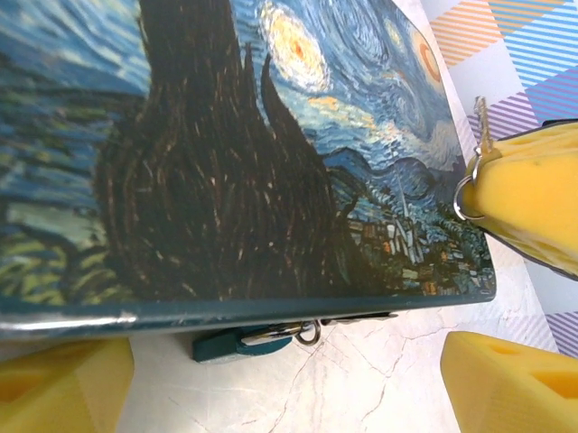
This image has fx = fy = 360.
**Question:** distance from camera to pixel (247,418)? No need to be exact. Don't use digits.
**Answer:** thirteen centimetres

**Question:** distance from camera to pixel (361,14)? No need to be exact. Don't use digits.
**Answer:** twelve centimetres

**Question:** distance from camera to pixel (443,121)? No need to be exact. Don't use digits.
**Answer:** fifteen centimetres

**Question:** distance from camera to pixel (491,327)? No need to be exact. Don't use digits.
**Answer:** thirty-four centimetres

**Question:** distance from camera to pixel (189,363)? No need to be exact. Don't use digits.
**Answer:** twelve centimetres

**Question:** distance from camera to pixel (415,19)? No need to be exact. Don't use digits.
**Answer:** forty-nine centimetres

